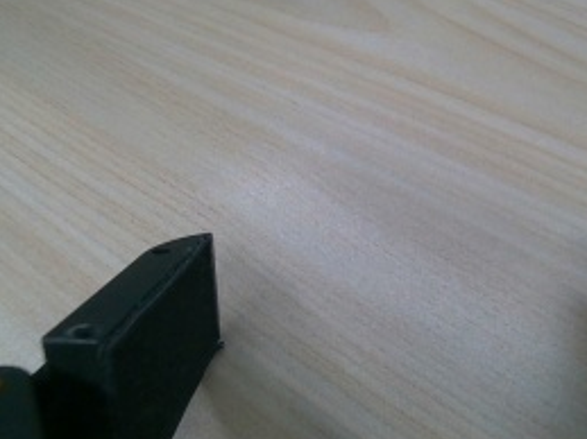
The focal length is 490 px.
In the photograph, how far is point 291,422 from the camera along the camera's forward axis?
0.314ft

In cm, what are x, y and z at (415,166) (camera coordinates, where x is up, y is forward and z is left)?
(1.3, 12.0, -3.1)

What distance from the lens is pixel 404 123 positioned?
127mm

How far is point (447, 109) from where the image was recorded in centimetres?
12.8

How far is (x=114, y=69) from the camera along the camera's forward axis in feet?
0.485

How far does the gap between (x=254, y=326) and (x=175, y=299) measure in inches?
1.35

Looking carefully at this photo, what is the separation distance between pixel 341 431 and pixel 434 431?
0.058 ft

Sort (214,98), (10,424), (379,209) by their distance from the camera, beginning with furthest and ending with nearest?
(214,98)
(379,209)
(10,424)

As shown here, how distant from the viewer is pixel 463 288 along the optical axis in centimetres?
10.4

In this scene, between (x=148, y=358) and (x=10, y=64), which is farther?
(x=10, y=64)

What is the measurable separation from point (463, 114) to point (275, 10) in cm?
6.8

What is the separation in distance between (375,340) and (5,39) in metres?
0.139

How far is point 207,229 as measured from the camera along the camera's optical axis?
0.119 m

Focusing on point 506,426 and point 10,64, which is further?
point 10,64

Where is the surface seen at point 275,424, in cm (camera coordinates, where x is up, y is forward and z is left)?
(-4.0, 9.6, 0.3)

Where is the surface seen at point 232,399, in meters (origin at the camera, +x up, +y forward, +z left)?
(-0.035, 0.099, 0.012)

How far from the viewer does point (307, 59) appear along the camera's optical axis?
0.466 ft

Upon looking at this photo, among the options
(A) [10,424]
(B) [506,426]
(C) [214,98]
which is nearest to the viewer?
(A) [10,424]

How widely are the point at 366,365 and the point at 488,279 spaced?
0.033 meters

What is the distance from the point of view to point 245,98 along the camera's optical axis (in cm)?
13.7

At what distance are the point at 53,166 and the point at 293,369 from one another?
81 millimetres

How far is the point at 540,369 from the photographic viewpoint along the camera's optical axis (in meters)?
0.093
